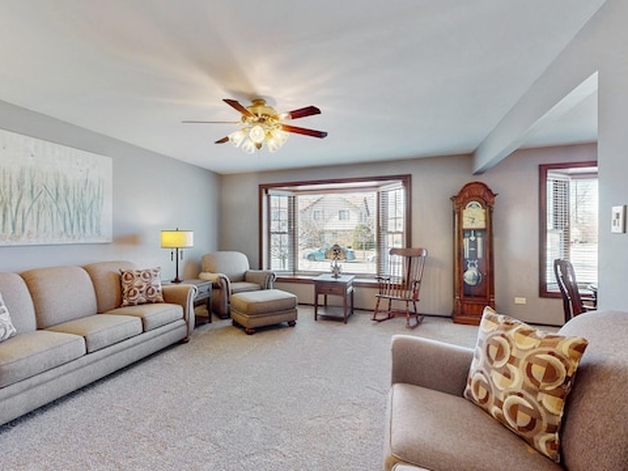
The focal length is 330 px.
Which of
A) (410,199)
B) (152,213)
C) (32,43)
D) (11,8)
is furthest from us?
(410,199)

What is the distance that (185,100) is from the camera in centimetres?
265

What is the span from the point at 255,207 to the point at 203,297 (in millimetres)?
2132

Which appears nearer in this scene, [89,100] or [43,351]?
[43,351]

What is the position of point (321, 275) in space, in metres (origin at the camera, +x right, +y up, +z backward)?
(0.08, -0.68, -5.67)

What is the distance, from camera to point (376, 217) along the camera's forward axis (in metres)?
5.53

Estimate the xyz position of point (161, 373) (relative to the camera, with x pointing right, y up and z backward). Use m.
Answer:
(-1.34, -1.21, -2.74)

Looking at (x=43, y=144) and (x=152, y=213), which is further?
(x=152, y=213)

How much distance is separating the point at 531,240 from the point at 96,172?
5472 millimetres

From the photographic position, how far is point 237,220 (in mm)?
5914

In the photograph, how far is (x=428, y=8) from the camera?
1.74 meters

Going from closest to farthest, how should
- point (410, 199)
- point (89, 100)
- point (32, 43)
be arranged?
point (32, 43) < point (89, 100) < point (410, 199)

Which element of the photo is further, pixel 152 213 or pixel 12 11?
pixel 152 213

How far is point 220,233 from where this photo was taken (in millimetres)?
5980

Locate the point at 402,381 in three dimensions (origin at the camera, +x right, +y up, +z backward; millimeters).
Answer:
(444, -761, -1780)

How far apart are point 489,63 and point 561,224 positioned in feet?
10.8

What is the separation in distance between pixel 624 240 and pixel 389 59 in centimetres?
158

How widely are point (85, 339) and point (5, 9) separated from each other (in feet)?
7.06

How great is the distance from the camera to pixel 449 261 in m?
5.02

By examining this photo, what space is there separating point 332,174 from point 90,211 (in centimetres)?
353

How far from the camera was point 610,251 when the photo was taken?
5.65 feet

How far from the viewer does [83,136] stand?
10.8 ft

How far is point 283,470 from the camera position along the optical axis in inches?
66.8
